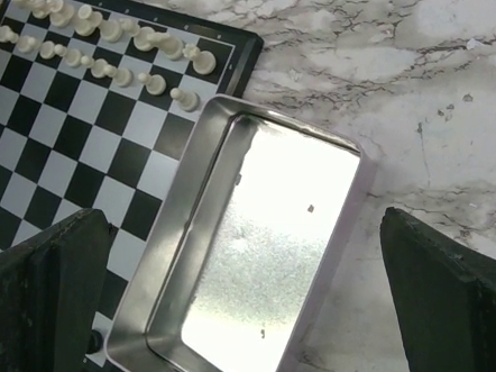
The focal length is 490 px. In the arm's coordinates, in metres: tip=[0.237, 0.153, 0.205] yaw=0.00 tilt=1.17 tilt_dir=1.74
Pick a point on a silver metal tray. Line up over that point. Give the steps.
Silver metal tray: pixel (248, 237)
Where the gripper would land: (357, 257)
Gap right in the picture ≈ -0.076 m
Gap up in the picture ≈ 0.015 m
Picture right, in the arm's axes = (cos(yaw), sin(yaw)) = (cos(0.00), sin(0.00)) = (1.000, 0.000)
Picture up, in the arm's axes = (-sin(yaw), cos(yaw)) = (0.000, 1.000)
Move = gap right × picture right + gap up × picture up = -0.076 × (1.000, 0.000) + 0.015 × (0.000, 1.000) = (-0.076, 0.015) m
Target = tip + move = (0.237, 0.153) + (-0.076, 0.015) = (0.161, 0.168) m
Length of the move = √((-0.076)² + 0.015²) = 0.077 m
Lined up already (within 0.02 m)? 0.077 ≥ 0.02, so no
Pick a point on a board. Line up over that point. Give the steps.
Board: pixel (63, 142)
Where the gripper would land: (357, 257)
Gap right in the picture ≈ -0.236 m
Gap up in the picture ≈ 0.099 m
Picture right, in the arm's axes = (cos(yaw), sin(yaw)) = (cos(0.00), sin(0.00)) = (1.000, 0.000)
Picture up, in the arm's axes = (-sin(yaw), cos(yaw)) = (0.000, 1.000)
Move = gap right × picture right + gap up × picture up = -0.236 × (1.000, 0.000) + 0.099 × (0.000, 1.000) = (-0.236, 0.099) m
Target = tip + move = (0.237, 0.153) + (-0.236, 0.099) = (0.001, 0.252) m
Length of the move = √((-0.236)² + 0.099²) = 0.256 m
Lined up already (within 0.02 m)? 0.256 ≥ 0.02, so no
